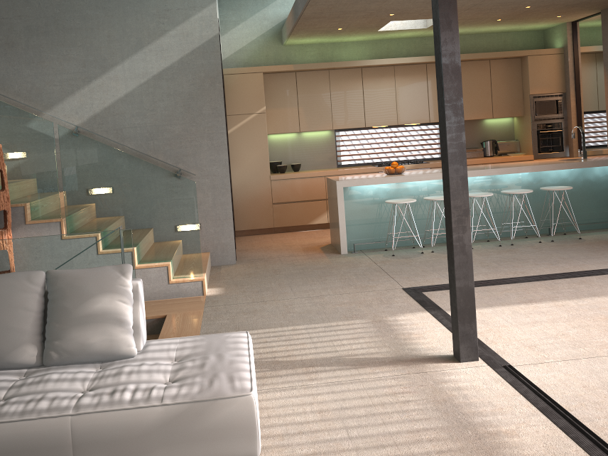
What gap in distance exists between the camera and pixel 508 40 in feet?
33.8

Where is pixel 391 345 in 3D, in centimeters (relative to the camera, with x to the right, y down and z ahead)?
(60, 81, 449)

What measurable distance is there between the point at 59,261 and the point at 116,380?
1.26m

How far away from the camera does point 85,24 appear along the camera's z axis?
703cm

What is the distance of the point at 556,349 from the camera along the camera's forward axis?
4.28 meters

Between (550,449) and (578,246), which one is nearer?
(550,449)

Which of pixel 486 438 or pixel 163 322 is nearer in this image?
pixel 486 438

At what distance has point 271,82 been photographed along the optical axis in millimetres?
9592

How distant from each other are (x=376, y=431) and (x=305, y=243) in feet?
18.1

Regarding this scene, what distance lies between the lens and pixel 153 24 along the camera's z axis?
7120mm

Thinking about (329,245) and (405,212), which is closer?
(405,212)

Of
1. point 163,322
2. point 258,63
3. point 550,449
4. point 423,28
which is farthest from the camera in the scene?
point 258,63

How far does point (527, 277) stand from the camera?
6.07m

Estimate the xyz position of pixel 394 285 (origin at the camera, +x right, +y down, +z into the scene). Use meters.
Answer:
(0.86, 0.54, 6.10)

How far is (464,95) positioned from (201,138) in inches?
186

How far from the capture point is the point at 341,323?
5054mm

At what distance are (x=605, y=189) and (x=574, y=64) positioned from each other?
2.58 metres

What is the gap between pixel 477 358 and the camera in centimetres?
411

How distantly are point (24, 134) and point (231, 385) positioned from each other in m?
4.10

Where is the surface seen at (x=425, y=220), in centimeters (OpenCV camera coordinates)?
(153, -10, 800)

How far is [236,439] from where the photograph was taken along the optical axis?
2.84 meters

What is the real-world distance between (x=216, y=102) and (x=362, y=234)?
244 centimetres

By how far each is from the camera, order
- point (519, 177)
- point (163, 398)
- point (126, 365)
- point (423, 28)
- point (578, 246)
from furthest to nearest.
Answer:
point (423, 28) > point (519, 177) > point (578, 246) > point (126, 365) > point (163, 398)
